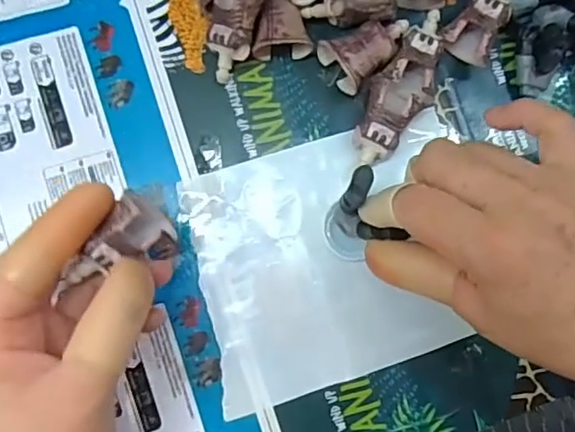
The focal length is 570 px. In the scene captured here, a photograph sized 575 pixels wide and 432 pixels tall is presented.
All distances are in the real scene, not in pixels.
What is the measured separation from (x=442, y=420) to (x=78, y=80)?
9.97 inches

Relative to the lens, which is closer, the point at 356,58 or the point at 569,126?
the point at 569,126

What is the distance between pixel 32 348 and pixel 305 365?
0.408 feet

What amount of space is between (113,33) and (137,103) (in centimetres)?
3.8

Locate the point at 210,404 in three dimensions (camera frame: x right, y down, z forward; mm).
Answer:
(-38, 94, 290)

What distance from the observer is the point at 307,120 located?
303 millimetres

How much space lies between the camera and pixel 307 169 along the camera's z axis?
0.296 metres

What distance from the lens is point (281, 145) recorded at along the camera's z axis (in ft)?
0.988

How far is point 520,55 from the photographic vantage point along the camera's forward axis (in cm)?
29.9

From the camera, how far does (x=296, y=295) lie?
29.5 cm

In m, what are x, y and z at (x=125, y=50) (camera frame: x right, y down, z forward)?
(-0.082, -0.085, 0.303)

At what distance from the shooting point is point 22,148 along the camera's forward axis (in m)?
0.300

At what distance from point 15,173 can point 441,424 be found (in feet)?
0.817

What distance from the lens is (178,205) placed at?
0.971 feet

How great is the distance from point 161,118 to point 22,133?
0.068 m

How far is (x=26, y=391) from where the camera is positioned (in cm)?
22.0

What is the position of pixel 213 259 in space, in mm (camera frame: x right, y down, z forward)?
(-37, 22, 296)

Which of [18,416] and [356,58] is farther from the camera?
[356,58]

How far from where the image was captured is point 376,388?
0.292 m

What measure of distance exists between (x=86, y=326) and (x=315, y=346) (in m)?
0.112

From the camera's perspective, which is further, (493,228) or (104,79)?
(104,79)
